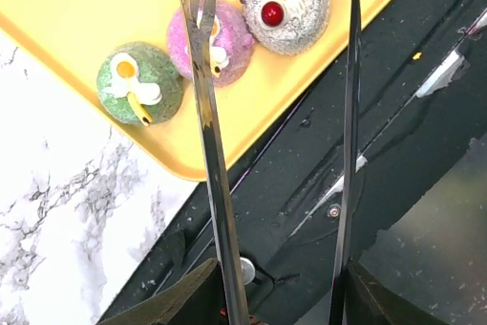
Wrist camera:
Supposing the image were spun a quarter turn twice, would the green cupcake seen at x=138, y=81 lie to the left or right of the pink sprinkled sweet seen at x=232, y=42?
right
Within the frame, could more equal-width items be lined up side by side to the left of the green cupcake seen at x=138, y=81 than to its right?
no
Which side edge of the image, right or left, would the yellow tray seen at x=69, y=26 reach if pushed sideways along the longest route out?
right
